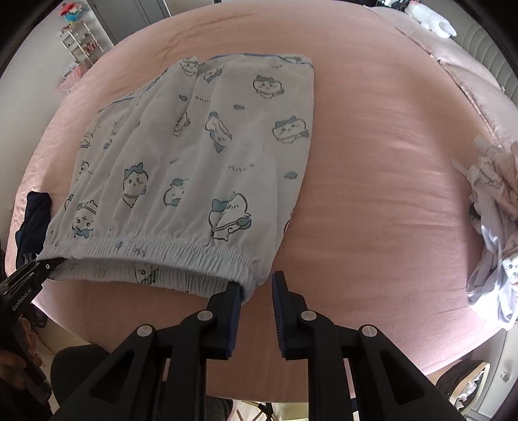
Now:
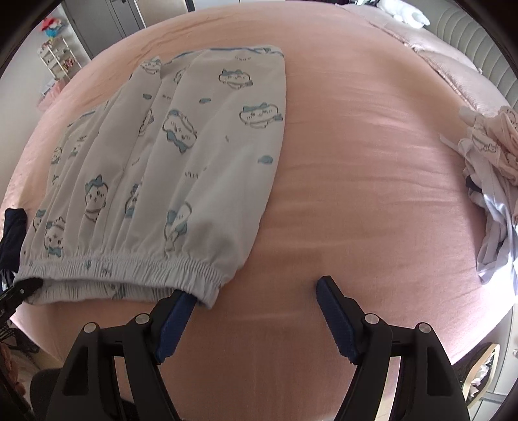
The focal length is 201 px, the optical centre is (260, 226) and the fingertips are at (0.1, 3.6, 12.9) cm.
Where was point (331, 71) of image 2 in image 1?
[357, 85]
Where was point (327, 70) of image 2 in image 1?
[353, 84]
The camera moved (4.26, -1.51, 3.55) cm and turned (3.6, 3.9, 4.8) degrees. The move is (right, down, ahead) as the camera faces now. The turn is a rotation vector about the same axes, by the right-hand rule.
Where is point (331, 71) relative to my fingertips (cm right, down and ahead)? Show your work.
In image 1: (357, 85)
Lens distortion: too large to triangulate
Estimated depth ≈ 19.0 cm
Right of the camera ≈ 9.1 cm
Down from the camera ≈ -20.1 cm
Offset = (right, down, depth) - fingertips = (9.1, -20.1, 19.0) - (0.1, 3.6, 12.9) = (9.0, -23.7, 6.1) cm
If I closed now, would that point be between the fingertips? no
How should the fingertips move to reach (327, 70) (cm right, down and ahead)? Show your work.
In image 1: (353, 84)
Lens distortion: too large to triangulate
Estimated depth ≈ 19.1 cm
Right of the camera ≈ 8.7 cm
Down from the camera ≈ -20.2 cm
Offset = (right, down, depth) - fingertips = (8.7, -20.2, 19.1) - (0.1, 3.6, 12.9) = (8.6, -23.8, 6.2) cm
If I closed now, would that point be between the fingertips? no
